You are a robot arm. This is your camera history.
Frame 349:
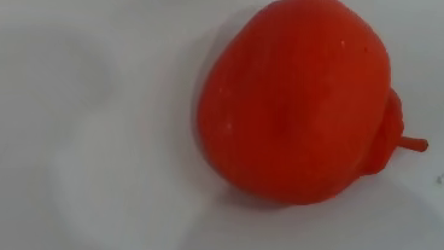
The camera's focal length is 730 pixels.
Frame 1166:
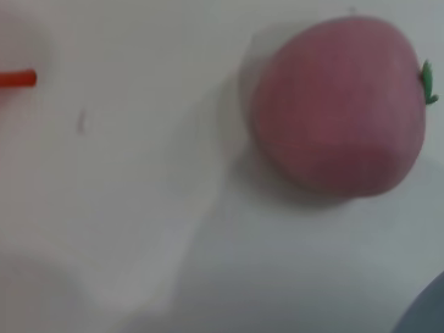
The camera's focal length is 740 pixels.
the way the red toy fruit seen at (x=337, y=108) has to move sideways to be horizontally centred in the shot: left.
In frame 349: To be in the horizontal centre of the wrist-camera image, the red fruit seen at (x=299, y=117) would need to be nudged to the left.
